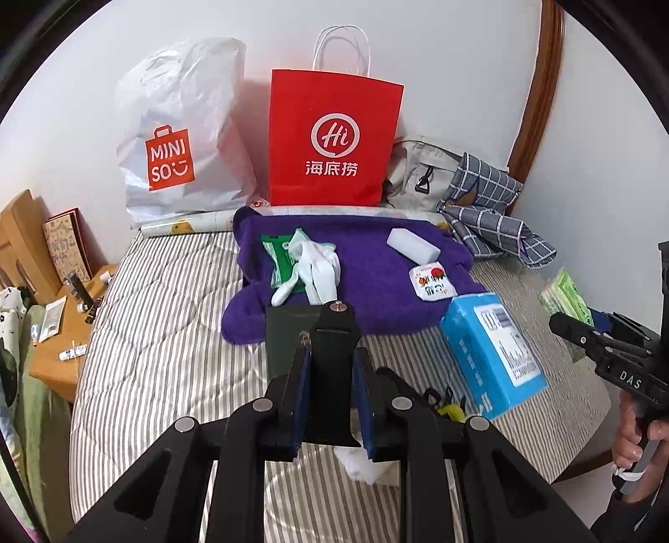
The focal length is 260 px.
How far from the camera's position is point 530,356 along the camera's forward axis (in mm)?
242

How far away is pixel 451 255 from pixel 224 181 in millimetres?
396

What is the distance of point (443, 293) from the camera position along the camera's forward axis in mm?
354

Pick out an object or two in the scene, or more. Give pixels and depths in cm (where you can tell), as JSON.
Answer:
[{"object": "white sponge", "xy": [412, 244], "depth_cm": 39.5}, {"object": "purple towel", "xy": [376, 272], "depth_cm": 38.4}, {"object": "blue tissue box", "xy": [491, 355], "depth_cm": 24.0}, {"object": "small printed sachet", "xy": [433, 284], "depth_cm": 36.0}, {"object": "wooden shelf", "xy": [63, 334]}, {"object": "green packet", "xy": [278, 255], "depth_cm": 36.6}]

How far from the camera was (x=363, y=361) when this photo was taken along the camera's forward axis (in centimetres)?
10.6

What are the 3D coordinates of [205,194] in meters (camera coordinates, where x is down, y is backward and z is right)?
(-0.158, -0.366, -0.206)

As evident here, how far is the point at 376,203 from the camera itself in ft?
1.674

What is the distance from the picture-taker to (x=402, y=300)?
34.9cm

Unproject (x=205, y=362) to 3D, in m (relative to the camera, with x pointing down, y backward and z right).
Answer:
(0.081, -0.257, -0.140)

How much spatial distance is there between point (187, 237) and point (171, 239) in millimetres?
32

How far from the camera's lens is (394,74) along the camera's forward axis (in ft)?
1.298

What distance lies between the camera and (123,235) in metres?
0.517

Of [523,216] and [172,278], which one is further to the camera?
[523,216]

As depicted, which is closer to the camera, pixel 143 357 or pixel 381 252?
pixel 143 357

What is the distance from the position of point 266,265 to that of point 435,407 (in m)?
0.286

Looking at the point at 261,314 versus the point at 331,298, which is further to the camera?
the point at 331,298

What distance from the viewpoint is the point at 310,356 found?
0.391 ft

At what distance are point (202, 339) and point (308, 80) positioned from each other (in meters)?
0.410
